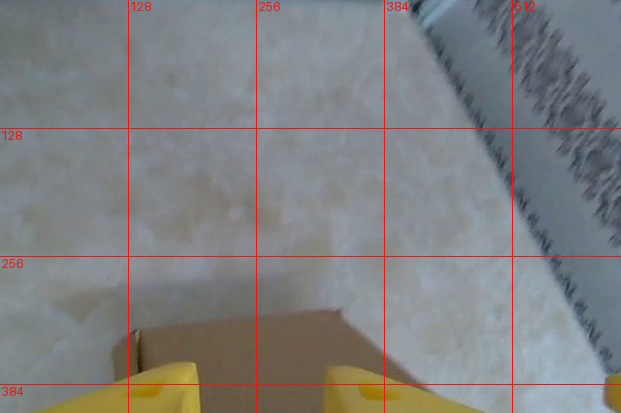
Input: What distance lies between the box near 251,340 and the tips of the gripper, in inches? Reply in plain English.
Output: Around 10.1 inches, I'd say.
